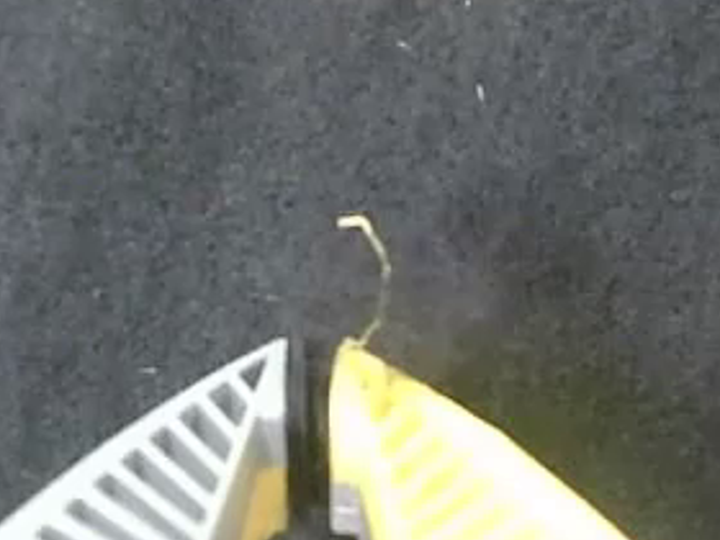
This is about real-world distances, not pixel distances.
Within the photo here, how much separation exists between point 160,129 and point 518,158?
0.044 metres

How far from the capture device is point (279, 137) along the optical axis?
0.143 metres

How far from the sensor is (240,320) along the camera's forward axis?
142 millimetres

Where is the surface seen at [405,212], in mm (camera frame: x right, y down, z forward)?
(5, -7, 142)

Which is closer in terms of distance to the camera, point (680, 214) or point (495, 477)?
point (495, 477)

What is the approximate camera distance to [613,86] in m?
0.142

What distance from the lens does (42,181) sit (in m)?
0.143

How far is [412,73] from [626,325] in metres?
0.040

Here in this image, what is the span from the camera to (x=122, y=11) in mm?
144

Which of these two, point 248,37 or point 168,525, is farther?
point 248,37

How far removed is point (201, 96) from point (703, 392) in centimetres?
7.0

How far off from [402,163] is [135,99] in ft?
0.111

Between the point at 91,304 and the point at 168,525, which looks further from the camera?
the point at 91,304

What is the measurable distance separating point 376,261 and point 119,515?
0.050 m

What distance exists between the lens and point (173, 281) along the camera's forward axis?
14.2 centimetres

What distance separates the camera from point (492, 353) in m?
0.141

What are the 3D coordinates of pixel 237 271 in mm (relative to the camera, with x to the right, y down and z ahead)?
(-15, 0, 142)

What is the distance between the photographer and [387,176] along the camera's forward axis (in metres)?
0.142

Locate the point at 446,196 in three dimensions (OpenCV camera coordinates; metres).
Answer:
(0.010, -0.009, 0.142)

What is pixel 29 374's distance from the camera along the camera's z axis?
0.468ft
